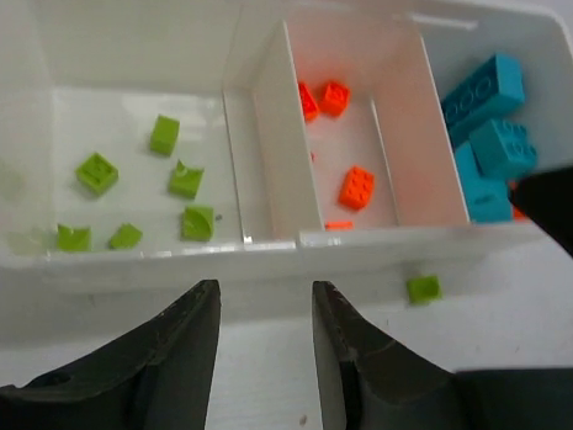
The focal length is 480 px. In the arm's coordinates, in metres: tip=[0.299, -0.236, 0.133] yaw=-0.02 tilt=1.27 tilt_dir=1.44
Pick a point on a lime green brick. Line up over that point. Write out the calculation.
Lime green brick: at (73, 238)
Going straight down, the gripper lands at: (207, 347)
Offset right in the image ≈ -0.074 m
Offset up in the image ≈ 0.051 m
Image right, in the arm's axes = (cos(yaw), sin(yaw)) = (cos(-0.02), sin(-0.02)) = (1.000, -0.020)
Image up, in the arm's axes = (-sin(yaw), cos(yaw)) = (0.020, 1.000)
Move = offset right * image right + offset up * image up = -0.074 * (1.000, -0.020) + 0.051 * (0.020, 1.000) = (-0.073, 0.052) m
New position = tip + move = (0.299, -0.236) + (-0.073, 0.052) = (0.226, -0.184) m
Distance to move = sqrt((-0.073)^2 + 0.052^2) = 0.090 m
Already lined up (within 0.02 m)? 0.090 >= 0.02, so no
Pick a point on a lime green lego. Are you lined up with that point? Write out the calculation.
Lime green lego: at (97, 175)
Going straight down, the gripper lands at: (207, 347)
Offset right in the image ≈ -0.066 m
Offset up in the image ≈ 0.086 m
Image right, in the arm's axes = (cos(yaw), sin(yaw)) = (cos(-0.02), sin(-0.02)) = (1.000, -0.020)
Image up, in the arm's axes = (-sin(yaw), cos(yaw)) = (0.020, 1.000)
Move = offset right * image right + offset up * image up = -0.066 * (1.000, -0.020) + 0.086 * (0.020, 1.000) = (-0.064, 0.087) m
New position = tip + move = (0.299, -0.236) + (-0.064, 0.087) = (0.235, -0.149) m
Distance to move = sqrt((-0.064)^2 + 0.087^2) = 0.108 m
Lined up (within 0.02 m)? 0.108 >= 0.02, so no
